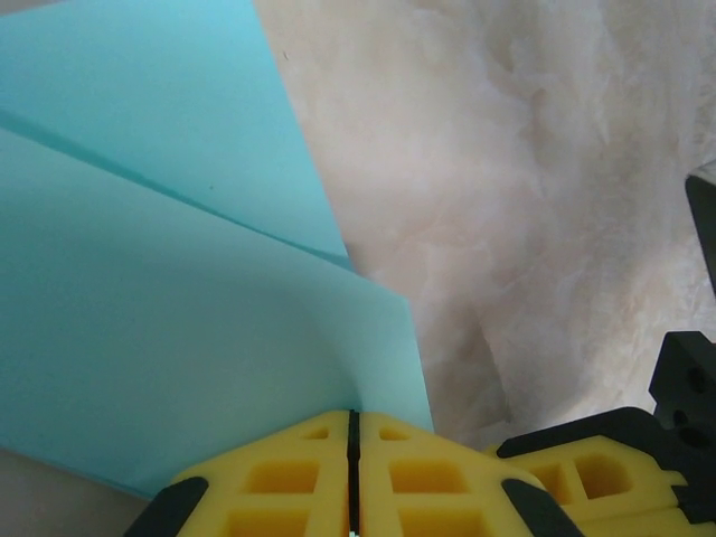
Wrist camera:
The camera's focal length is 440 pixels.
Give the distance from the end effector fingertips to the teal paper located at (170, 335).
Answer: 46mm.
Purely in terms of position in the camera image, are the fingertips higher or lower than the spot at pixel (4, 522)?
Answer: Higher.
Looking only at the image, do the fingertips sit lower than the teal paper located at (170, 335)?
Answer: Yes.
